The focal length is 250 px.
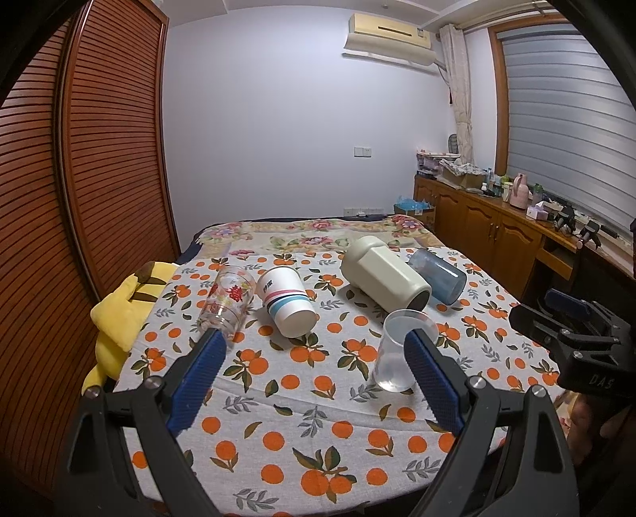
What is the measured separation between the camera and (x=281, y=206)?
2.245 metres

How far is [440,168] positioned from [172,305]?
86.68 inches

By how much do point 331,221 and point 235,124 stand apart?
1284 mm

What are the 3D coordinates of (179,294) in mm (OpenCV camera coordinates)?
(-244, 54, 384)

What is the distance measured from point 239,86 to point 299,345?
87.99 inches

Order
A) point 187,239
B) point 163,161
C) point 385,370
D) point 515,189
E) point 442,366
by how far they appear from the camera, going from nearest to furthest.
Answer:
1. point 442,366
2. point 385,370
3. point 163,161
4. point 515,189
5. point 187,239

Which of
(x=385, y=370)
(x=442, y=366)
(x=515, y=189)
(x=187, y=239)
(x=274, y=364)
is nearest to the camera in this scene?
(x=442, y=366)

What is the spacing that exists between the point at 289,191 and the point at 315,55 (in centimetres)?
137.0

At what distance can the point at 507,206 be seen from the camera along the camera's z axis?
1265 mm

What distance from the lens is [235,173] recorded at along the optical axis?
2022mm

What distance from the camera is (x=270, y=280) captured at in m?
0.331

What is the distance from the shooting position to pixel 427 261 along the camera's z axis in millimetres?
387

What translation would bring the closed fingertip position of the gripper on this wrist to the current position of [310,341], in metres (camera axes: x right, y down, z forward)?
(-0.007, 0.066, 0.177)

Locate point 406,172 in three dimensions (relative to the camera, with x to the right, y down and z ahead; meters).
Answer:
(0.932, -0.942, 2.252)

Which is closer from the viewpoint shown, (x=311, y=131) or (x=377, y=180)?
(x=311, y=131)

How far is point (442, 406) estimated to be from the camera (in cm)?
6.8

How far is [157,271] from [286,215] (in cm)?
177.2

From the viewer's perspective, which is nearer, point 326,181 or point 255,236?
point 255,236

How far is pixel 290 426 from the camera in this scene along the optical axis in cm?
20.1

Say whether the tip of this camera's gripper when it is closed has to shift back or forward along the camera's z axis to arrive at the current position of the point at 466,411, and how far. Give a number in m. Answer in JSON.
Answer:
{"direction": "back", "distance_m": 0.074}

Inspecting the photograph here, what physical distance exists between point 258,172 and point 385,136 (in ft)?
4.137

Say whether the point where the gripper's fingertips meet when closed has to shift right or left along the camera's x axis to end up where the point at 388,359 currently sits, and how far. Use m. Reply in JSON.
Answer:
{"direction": "right", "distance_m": 0.072}

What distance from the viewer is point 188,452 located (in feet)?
0.517

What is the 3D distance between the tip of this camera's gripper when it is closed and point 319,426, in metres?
0.143

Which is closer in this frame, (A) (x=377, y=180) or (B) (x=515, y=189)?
(B) (x=515, y=189)

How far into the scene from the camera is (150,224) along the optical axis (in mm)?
952

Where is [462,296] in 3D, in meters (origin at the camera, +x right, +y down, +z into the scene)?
(0.272, 0.059, 0.392)
